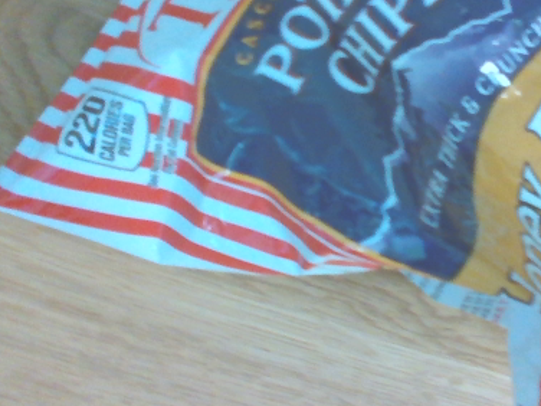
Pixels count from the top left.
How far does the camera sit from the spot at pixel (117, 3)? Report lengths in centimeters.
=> 22.1 cm
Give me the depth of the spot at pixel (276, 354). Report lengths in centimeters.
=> 23.2 cm
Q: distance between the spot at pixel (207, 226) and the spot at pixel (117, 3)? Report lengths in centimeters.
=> 6.1 cm
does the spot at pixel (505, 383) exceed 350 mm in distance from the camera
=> no
